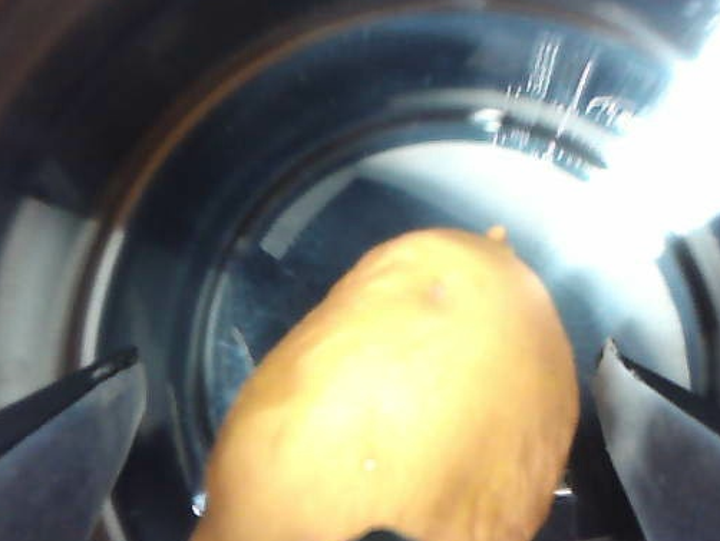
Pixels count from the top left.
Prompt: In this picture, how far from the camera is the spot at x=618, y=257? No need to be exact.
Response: 18 centimetres

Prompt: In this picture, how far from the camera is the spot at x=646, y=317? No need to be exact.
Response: 17 centimetres

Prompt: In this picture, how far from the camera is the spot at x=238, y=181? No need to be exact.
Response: 18 centimetres

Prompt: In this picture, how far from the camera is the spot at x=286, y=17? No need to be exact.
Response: 15 centimetres

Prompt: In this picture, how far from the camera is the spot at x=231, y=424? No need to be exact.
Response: 11 centimetres

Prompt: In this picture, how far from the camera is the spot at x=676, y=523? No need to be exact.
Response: 11 centimetres

